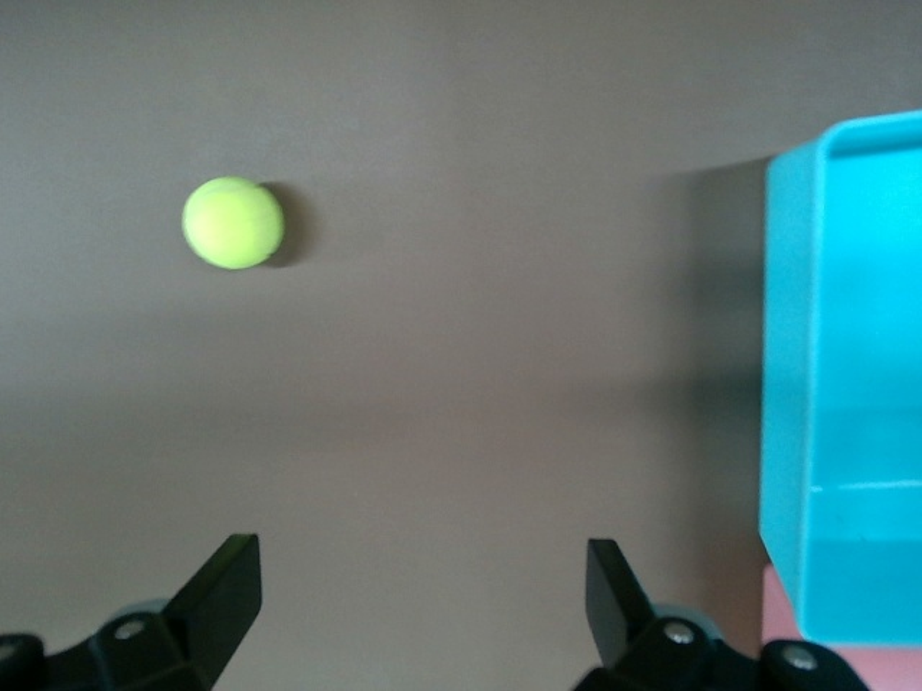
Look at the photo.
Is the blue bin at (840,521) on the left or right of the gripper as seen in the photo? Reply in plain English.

Easy: right.

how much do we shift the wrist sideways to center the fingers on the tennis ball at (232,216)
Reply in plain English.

Close to 14.9cm to the left.

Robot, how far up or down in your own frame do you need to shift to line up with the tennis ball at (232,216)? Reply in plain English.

Go 12.4cm up.

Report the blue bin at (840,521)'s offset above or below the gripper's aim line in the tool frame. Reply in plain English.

Move 11.0cm down.

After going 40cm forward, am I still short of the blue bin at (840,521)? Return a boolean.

false

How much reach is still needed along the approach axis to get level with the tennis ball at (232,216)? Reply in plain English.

Approximately 24.1cm.

